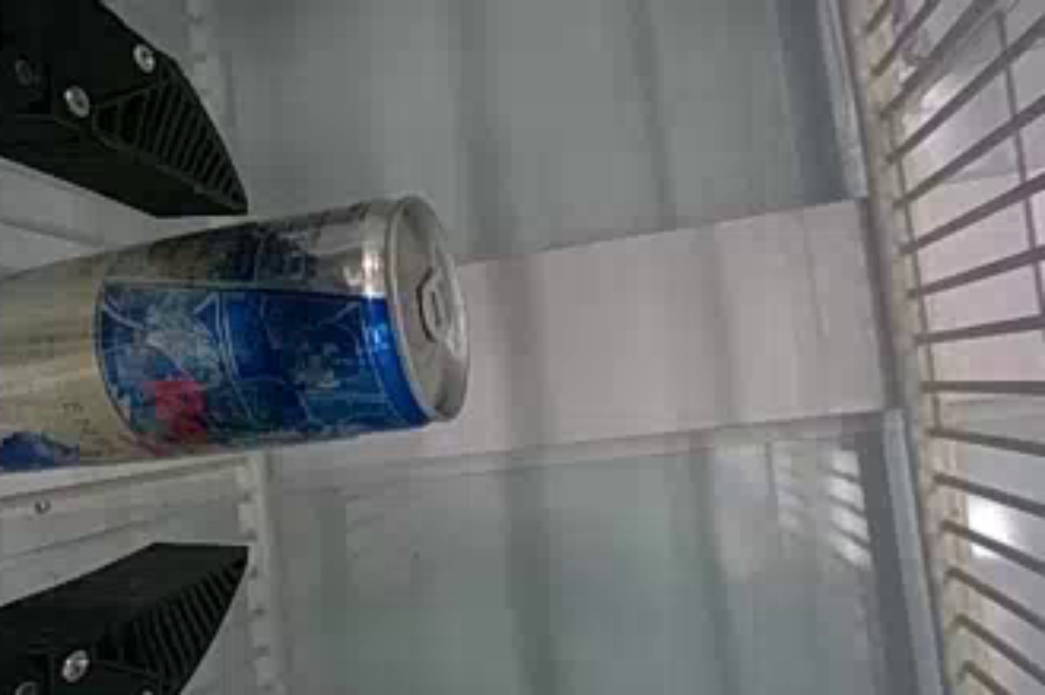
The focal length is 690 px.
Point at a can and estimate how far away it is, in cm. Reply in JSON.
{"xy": [262, 334], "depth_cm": 14.0}
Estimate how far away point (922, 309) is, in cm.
24.1
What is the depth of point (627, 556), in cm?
30.6
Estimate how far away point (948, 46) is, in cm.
20.8
